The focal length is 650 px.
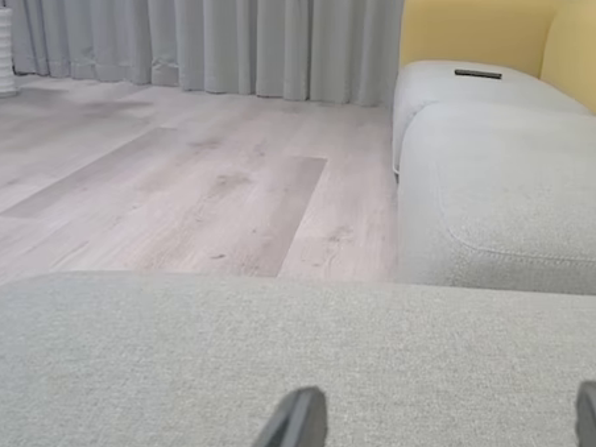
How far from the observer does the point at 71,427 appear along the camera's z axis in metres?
0.331

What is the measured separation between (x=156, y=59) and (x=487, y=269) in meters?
3.604

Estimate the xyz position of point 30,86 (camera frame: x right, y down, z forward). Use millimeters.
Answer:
(-1319, -667, 3803)

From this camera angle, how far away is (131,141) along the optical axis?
8.752 feet

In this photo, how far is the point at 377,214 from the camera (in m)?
1.940

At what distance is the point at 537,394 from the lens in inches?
13.07

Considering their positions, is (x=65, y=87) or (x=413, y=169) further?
(x=65, y=87)

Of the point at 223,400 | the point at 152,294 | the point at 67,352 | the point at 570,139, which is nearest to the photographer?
the point at 223,400

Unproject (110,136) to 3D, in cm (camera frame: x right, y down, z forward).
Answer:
(-68.4, -30.9, 273.3)

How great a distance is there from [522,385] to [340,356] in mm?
109

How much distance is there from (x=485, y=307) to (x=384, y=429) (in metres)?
0.183

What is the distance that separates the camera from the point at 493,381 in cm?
34.8

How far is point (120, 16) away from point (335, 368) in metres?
3.949

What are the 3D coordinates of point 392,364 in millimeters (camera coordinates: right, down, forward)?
(53, 81, 370)

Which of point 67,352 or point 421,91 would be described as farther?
point 421,91

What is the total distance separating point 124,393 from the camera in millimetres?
358

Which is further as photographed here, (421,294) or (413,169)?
(413,169)

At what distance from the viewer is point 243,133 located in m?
2.956

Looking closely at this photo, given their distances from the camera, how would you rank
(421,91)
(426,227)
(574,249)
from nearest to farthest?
1. (574,249)
2. (426,227)
3. (421,91)

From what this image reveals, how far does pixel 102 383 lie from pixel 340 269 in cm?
117.0

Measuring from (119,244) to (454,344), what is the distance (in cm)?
133.5

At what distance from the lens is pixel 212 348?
0.400 m

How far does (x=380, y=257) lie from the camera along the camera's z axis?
5.222 feet
